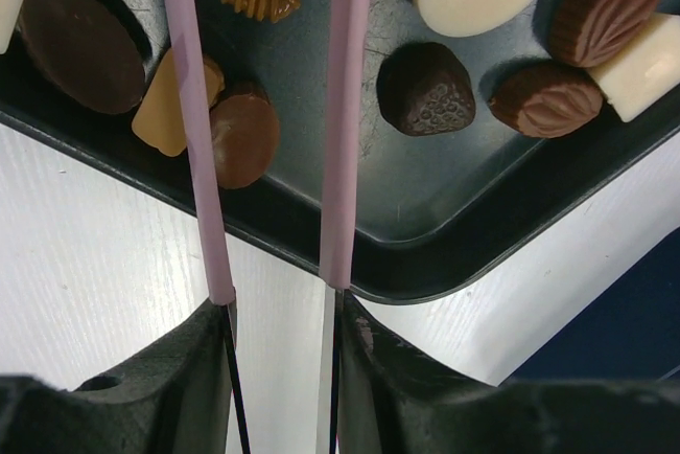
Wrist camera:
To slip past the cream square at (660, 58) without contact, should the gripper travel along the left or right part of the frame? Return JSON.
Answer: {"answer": "left"}
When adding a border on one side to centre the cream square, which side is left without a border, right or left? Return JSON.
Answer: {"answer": "left"}
